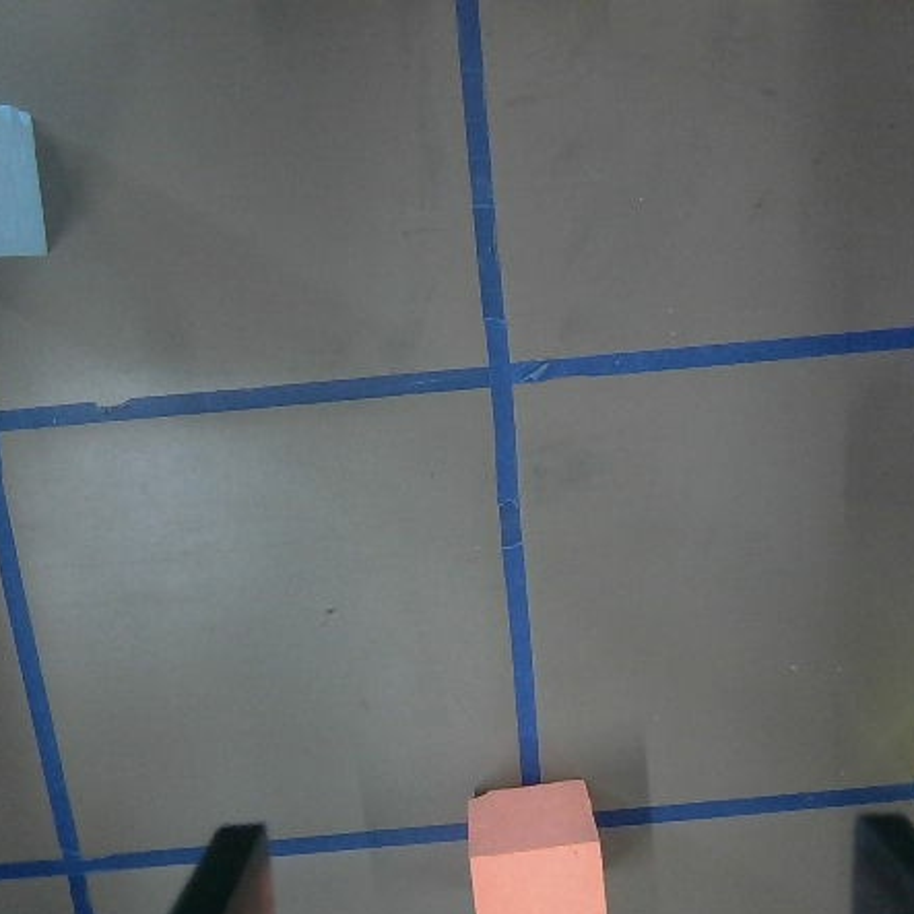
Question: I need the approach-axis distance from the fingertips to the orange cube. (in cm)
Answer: about 27.4 centimetres

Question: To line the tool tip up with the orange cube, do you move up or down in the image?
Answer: down

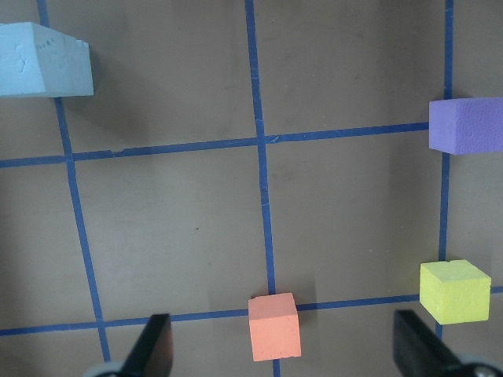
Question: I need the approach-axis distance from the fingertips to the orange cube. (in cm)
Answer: about 28.0 centimetres

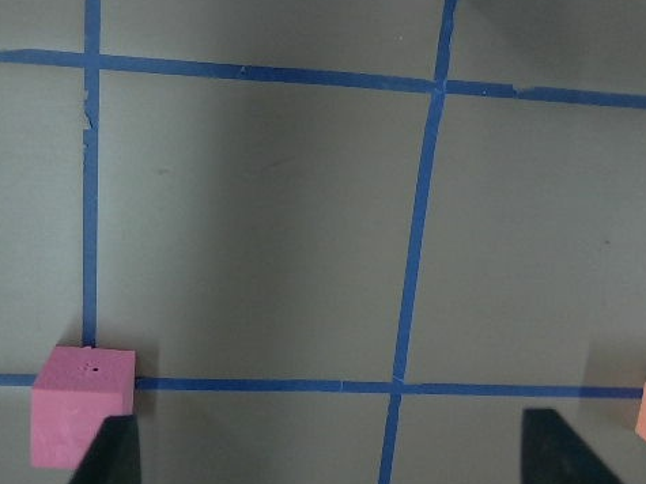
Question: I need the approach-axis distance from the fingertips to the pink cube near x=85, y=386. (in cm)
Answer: about 24.9 centimetres

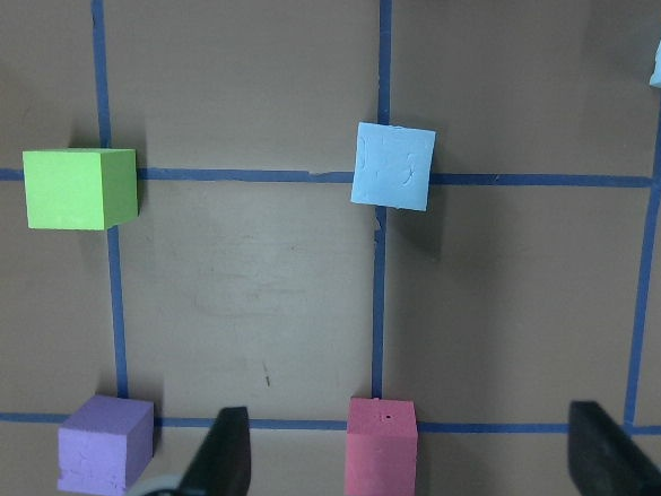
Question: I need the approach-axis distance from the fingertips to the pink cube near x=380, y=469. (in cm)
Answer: about 26.0 centimetres

